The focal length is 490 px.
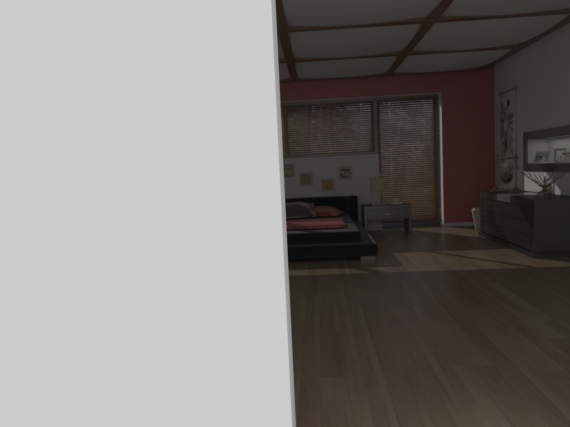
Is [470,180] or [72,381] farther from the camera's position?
[470,180]

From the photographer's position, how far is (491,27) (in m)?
4.88

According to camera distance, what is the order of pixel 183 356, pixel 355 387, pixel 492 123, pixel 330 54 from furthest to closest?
pixel 492 123, pixel 330 54, pixel 355 387, pixel 183 356

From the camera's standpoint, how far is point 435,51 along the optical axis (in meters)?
5.96

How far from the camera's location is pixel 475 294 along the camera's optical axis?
12.6 feet

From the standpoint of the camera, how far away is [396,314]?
3460 mm

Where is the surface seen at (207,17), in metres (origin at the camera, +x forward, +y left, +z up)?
(1.49, 0.23, 0.59)

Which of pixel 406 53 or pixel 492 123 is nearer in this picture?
pixel 406 53

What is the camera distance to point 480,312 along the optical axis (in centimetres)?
342

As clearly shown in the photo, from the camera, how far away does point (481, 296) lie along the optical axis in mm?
3800

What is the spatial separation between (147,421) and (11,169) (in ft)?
3.06

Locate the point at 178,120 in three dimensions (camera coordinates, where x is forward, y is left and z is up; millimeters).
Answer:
(1527, 330, 287)

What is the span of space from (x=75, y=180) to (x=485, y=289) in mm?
3421

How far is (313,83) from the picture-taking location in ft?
25.4

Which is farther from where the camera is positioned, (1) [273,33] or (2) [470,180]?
(2) [470,180]

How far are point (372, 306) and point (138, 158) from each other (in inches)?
101

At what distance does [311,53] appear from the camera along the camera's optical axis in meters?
5.68

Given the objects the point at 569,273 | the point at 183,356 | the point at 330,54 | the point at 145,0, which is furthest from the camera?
the point at 330,54

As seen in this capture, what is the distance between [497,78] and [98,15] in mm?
7186

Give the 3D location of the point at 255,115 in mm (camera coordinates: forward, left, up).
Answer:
(1511, 89, 301)

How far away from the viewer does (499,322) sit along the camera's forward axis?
3.18m

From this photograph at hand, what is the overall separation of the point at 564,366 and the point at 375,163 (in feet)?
17.9

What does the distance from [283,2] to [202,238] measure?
2.95 metres
